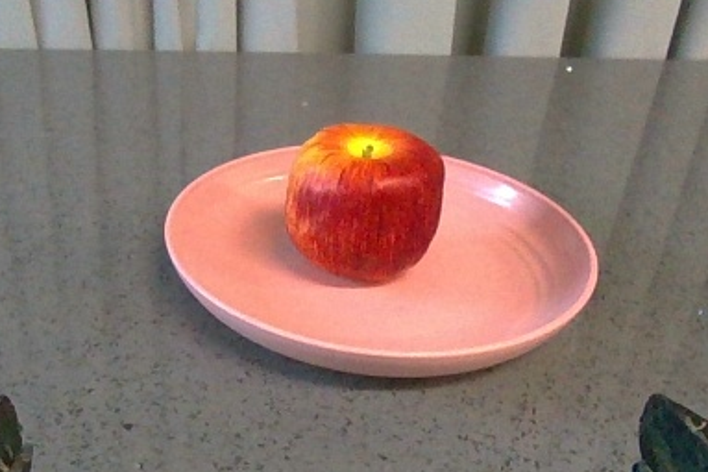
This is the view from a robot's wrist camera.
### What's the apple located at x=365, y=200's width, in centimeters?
6.7 centimeters.

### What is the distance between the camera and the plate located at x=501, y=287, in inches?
13.4 inches.

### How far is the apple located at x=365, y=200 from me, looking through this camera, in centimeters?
30.7 centimeters.

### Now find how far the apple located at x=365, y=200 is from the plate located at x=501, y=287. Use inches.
3.4 inches.

